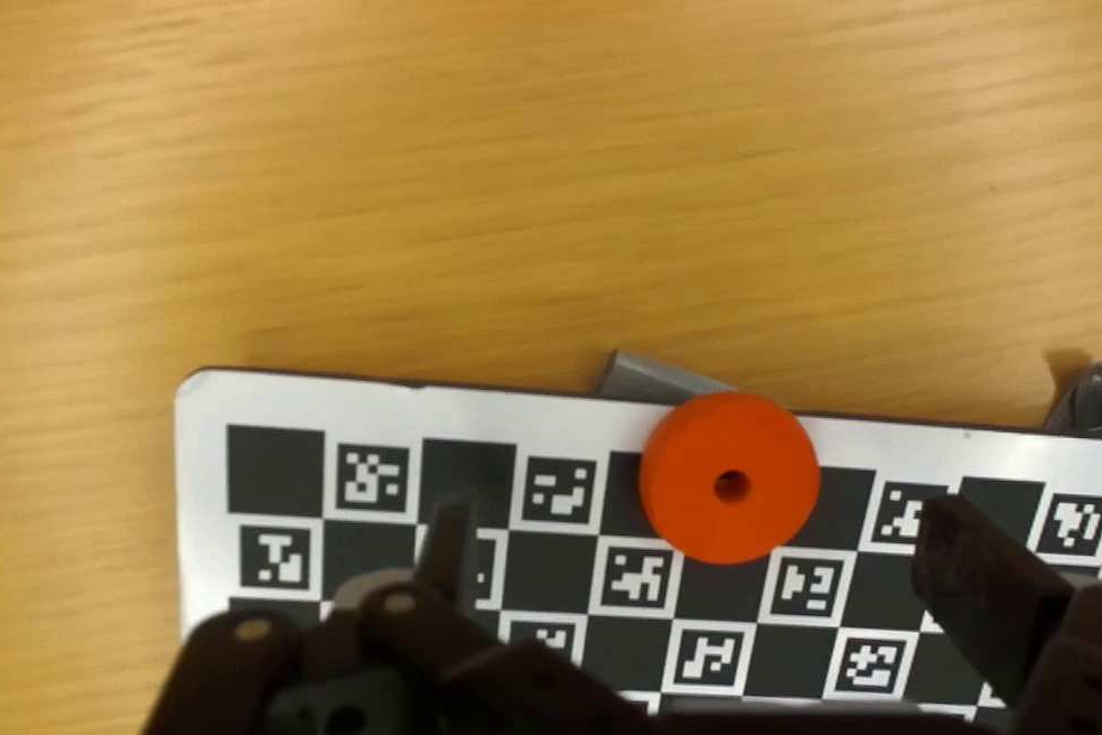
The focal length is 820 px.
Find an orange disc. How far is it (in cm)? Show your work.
Position in the image: (727, 461)
Edges: (640, 478), (819, 478)
Span in pixels = 819 - 640 = 179 px
True span: about 3.8 cm
Depth = focal length * true span / span in pixels = 820 * 3.8 / 179 = 17.4 cm
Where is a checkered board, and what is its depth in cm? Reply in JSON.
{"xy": [324, 461], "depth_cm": 17.5}
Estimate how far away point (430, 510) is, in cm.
18.0
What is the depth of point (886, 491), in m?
0.185
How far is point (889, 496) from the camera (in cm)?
18.6
